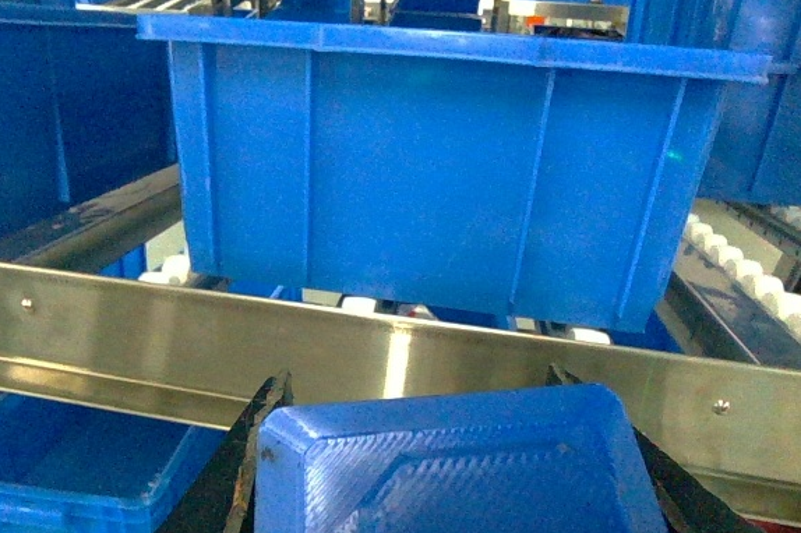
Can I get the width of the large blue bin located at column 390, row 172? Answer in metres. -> Somewhere near 0.16 metres.
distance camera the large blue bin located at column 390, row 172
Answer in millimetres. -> I'd estimate 339 millimetres.
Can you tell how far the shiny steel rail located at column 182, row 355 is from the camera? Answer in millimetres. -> It's roughly 343 millimetres from the lens.
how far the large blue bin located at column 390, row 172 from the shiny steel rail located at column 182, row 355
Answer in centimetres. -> That's roughly 17 centimetres.
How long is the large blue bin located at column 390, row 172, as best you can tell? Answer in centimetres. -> About 31 centimetres.
